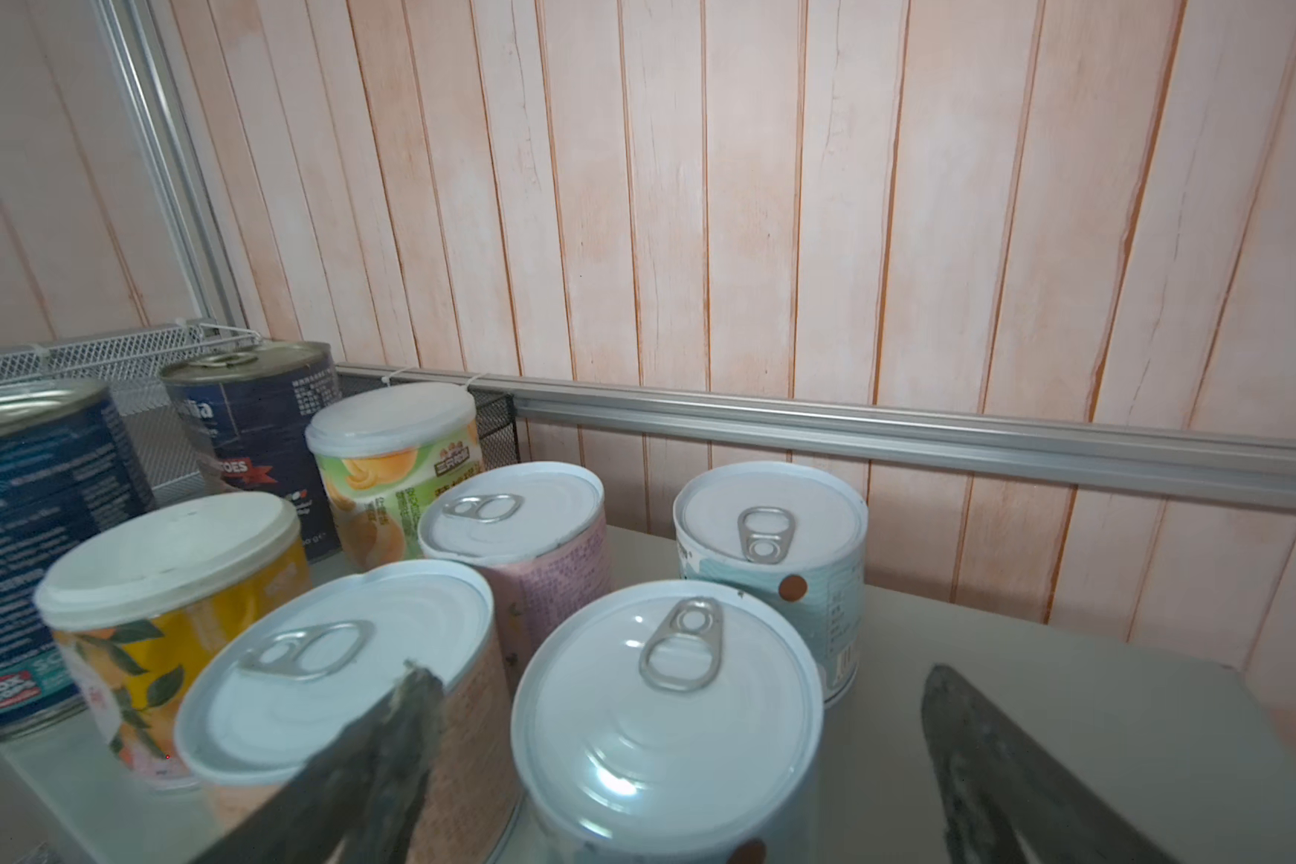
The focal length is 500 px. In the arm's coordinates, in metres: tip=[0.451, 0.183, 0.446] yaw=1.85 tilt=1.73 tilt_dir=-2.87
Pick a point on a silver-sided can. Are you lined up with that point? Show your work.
Silver-sided can: pixel (770, 521)
Spot straight below the gripper: (678, 777)
Offset right in the image ≈ 0.036 m
Offset up in the image ≈ 0.094 m
Image right, in the arm's axes = (cos(yaw), sin(yaw)) = (cos(1.85), sin(1.85)) = (-0.276, 0.961)
Image up, in the arm's axes = (-sin(yaw), cos(yaw)) = (-0.961, -0.276)
Move = offset right × image right + offset up × image up = 0.036 × (-0.276, 0.961) + 0.094 × (-0.961, -0.276) = (-0.100, 0.009) m
New position = tip + move = (0.451, 0.183) + (-0.100, 0.009) = (0.351, 0.192) m
Distance to move = √((-0.100)² + 0.009²) = 0.100 m
Lined up (within 0.02 m)? 0.100 ≥ 0.02, so no
